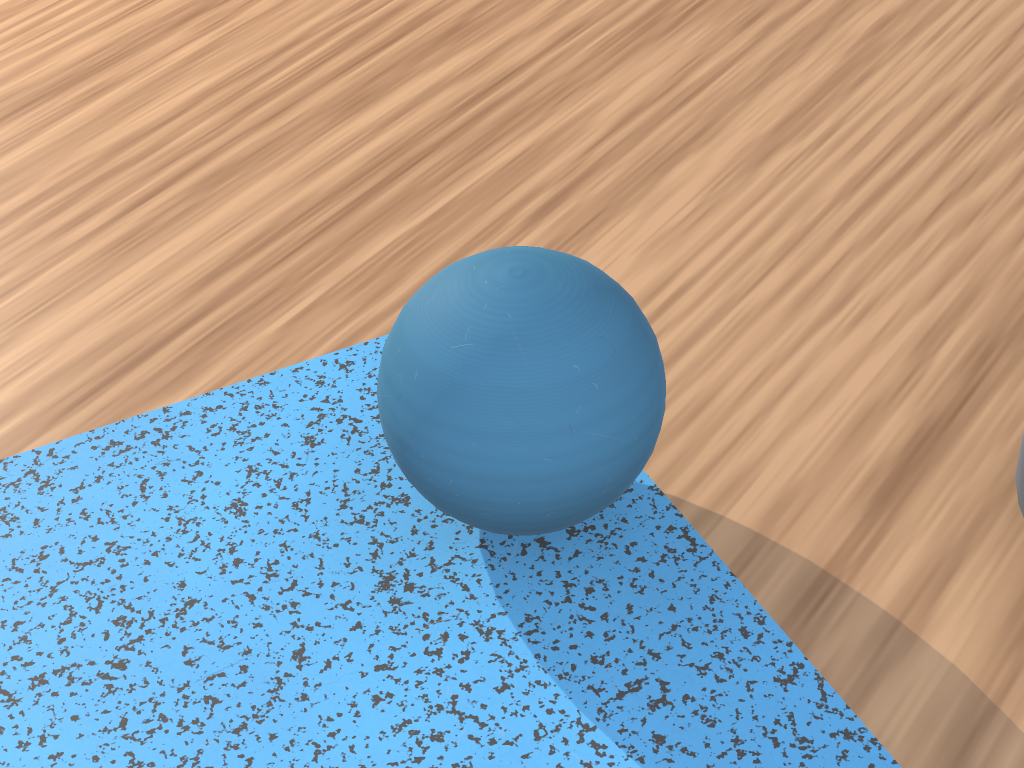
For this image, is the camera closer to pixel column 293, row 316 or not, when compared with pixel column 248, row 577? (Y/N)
N.
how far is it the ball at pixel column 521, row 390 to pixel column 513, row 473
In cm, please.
1.6
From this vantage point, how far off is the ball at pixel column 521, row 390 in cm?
29.3
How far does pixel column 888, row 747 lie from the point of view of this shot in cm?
28.5
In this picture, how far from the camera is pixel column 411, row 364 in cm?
30.2
